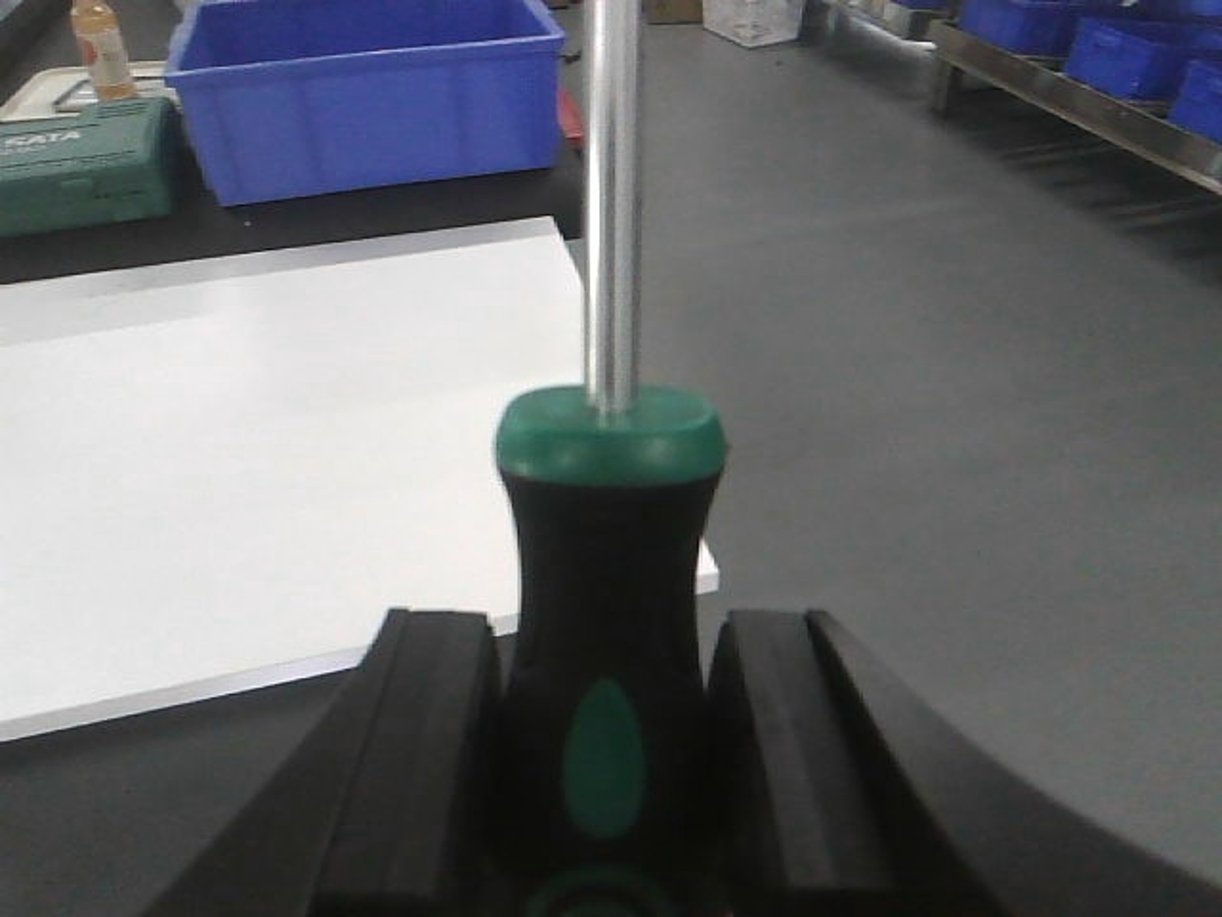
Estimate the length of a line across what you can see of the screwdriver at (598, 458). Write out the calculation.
Actual span ≈ 2.5 cm
Endpoints: (497, 458), (724, 458)
Apparent span = 724 − 497 = 227 px
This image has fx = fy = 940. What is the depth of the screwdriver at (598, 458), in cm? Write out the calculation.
Depth = focal length × actual span / apparent span = 940 × 2.5 / 227 = 10.4 cm
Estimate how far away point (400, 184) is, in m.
1.243
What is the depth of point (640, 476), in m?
0.098
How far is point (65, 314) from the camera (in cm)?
108.3
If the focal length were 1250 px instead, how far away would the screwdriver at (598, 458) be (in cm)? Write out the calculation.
Depth = focal length × actual span / apparent span = 1250 × 2.5 / 227 = 13.8 cm
